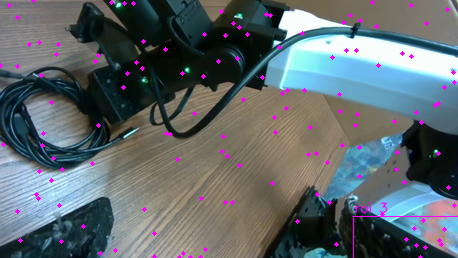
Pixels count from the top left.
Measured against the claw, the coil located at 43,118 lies left.
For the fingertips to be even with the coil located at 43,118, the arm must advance 21.5 cm.
